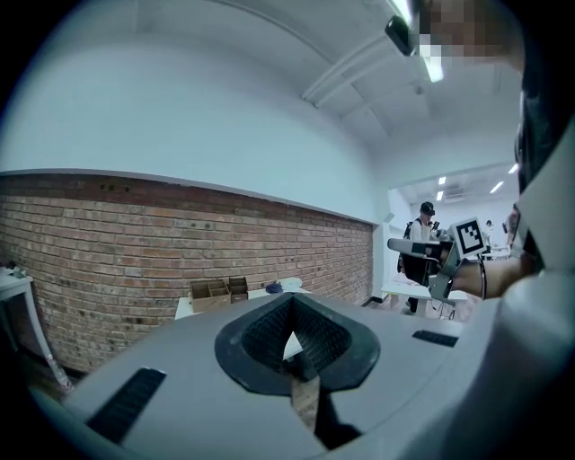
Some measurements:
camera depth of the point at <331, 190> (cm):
131.9
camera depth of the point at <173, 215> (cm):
64.9
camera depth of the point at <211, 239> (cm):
77.4
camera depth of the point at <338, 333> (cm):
6.1
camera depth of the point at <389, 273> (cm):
211.3
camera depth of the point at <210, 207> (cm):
78.3
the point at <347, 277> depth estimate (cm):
160.5
